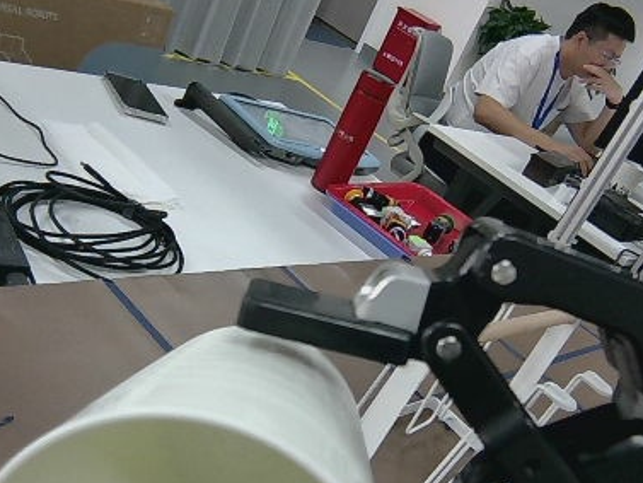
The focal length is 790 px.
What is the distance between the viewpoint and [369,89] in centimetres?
134.0

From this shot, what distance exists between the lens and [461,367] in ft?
0.531

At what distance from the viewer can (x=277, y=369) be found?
0.177 meters

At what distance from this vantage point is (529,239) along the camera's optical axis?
0.527 feet

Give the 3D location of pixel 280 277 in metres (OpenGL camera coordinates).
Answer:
(-0.046, -0.041, -0.892)

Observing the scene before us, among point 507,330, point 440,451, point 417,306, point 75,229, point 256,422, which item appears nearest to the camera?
point 256,422

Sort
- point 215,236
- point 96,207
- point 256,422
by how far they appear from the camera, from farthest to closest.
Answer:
point 215,236
point 96,207
point 256,422

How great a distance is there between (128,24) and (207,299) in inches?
101.92

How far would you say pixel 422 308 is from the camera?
166 mm

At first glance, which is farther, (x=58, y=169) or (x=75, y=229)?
(x=58, y=169)

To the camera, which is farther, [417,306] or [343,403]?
[343,403]

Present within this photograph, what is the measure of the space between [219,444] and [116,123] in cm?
114.1

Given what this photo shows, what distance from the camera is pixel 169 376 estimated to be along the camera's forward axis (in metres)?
0.162

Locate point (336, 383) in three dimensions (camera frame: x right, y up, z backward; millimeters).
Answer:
(4, -36, -201)

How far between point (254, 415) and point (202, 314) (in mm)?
623

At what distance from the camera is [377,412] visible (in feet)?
1.782

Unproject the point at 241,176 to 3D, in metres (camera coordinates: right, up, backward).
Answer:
(-0.133, 0.107, -1.318)

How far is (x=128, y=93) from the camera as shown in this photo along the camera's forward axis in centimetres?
139.5

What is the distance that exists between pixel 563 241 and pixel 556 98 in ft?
5.162

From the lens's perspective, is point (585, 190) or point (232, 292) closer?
point (232, 292)

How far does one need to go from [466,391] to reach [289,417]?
0.126ft

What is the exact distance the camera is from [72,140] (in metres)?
1.151

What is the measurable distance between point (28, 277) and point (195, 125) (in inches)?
26.77
